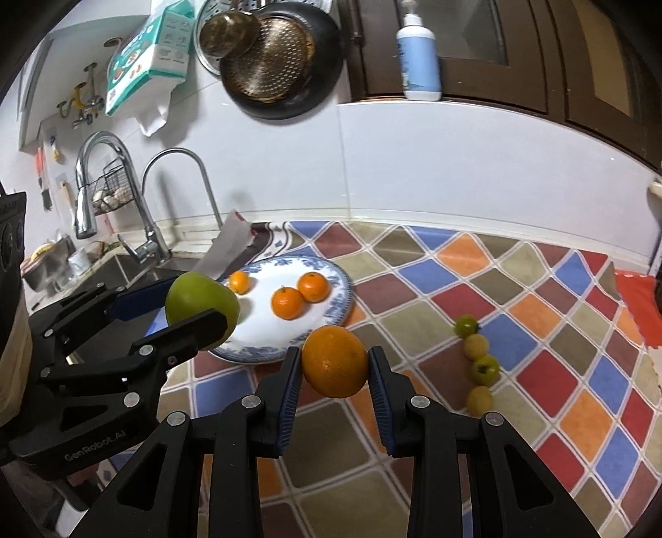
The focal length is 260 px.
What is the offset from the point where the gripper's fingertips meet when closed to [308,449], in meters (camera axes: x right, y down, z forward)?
(-0.024, 0.102, 0.053)

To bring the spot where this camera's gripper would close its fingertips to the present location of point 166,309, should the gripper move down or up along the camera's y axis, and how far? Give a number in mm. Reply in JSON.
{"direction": "up", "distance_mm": 21}

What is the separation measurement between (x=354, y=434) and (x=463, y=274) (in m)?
0.275

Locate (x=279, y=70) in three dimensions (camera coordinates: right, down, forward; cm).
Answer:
(-8.2, -31.6, 27.1)

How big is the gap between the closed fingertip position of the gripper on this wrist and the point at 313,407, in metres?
0.118

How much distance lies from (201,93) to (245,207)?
279 millimetres

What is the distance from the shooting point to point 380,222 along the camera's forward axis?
1.342ft

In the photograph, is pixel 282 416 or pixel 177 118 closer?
pixel 282 416

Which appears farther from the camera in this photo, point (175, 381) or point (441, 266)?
point (441, 266)

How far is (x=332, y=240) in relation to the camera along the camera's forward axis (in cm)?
44.3

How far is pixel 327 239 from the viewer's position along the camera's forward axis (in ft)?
1.467

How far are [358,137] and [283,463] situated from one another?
428 mm

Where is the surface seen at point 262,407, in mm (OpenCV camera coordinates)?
(-24, 41, 75)

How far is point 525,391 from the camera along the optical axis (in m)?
0.185

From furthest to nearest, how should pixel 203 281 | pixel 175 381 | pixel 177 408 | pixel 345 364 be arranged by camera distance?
pixel 175 381
pixel 177 408
pixel 203 281
pixel 345 364

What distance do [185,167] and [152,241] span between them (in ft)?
0.668

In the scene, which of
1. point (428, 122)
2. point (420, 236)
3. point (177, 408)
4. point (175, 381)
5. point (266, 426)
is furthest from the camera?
point (420, 236)

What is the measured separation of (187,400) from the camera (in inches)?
8.86

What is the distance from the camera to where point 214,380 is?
247mm

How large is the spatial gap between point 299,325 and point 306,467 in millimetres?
168

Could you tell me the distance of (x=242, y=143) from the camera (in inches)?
16.14

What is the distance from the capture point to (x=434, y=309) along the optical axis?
0.980 feet

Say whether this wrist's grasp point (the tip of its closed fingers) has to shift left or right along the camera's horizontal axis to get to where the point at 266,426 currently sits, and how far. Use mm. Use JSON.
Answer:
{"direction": "left", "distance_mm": 23}

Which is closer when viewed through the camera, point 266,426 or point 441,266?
point 266,426

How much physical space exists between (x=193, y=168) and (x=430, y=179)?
50.2 cm

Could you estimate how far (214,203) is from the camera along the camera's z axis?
402mm

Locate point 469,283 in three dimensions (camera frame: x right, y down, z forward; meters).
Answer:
(0.192, -0.002, 0.328)
